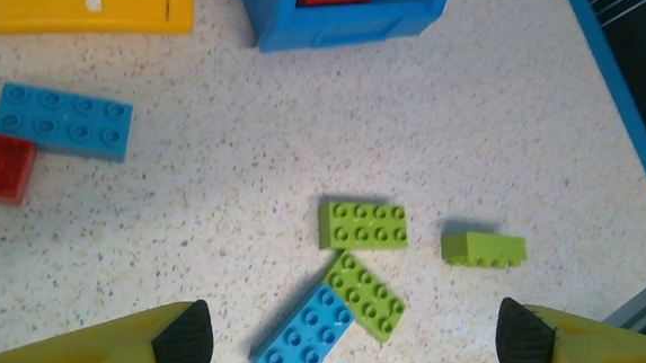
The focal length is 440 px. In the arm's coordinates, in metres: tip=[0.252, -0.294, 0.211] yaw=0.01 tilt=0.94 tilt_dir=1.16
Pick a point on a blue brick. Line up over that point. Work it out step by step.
Blue brick: pixel (74, 125)
Spot straight below the gripper: (189, 325)
Offset right in the image ≈ -0.078 m
Offset up in the image ≈ 0.103 m
Image right, in the arm's axes = (cos(yaw), sin(yaw)) = (cos(0.01), sin(0.01)) = (1.000, 0.010)
Image up, in the arm's axes = (-sin(yaw), cos(yaw)) = (-0.010, 1.000)
Move = offset right × image right + offset up × image up = -0.078 × (1.000, 0.010) + 0.103 × (-0.010, 1.000) = (-0.079, 0.102) m
New position = tip + move = (0.252, -0.294) + (-0.079, 0.102) = (0.173, -0.192) m
Length of the move = √((-0.079)² + 0.102²) = 0.129 m
Lined up before moving (within 0.02 m)? 0.129 ≥ 0.02, so no
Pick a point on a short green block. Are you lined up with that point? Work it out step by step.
Short green block: pixel (470, 249)
Spot straight below the gripper: (189, 325)
Offset right in the image ≈ 0.193 m
Offset up in the image ≈ 0.058 m
Image right, in the arm's axes = (cos(yaw), sin(yaw)) = (cos(0.01), sin(0.01)) = (1.000, 0.010)
Image up, in the arm's axes = (-sin(yaw), cos(yaw)) = (-0.010, 1.000)
Move = offset right × image right + offset up × image up = 0.193 × (1.000, 0.010) + 0.058 × (-0.010, 1.000) = (0.192, 0.060) m
New position = tip + move = (0.252, -0.294) + (0.192, 0.060) = (0.444, -0.234) m
Length of the move = √(0.192² + 0.060²) = 0.201 m
Lined up (within 0.02 m)? 0.201 ≥ 0.02, so no
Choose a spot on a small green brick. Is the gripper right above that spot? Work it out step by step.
Small green brick: pixel (347, 224)
Spot straight below the gripper: (189, 325)
Offset right in the image ≈ 0.094 m
Offset up in the image ≈ 0.068 m
Image right, in the arm's axes = (cos(yaw), sin(yaw)) = (cos(0.01), sin(0.01)) = (1.000, 0.010)
Image up, in the arm's axes = (-sin(yaw), cos(yaw)) = (-0.010, 1.000)
Move = offset right × image right + offset up × image up = 0.094 × (1.000, 0.010) + 0.068 × (-0.010, 1.000) = (0.093, 0.069) m
New position = tip + move = (0.252, -0.294) + (0.093, 0.069) = (0.345, -0.225) m
Length of the move = √(0.093² + 0.069²) = 0.116 m
Lined up (within 0.02 m)? 0.116 ≥ 0.02, so no
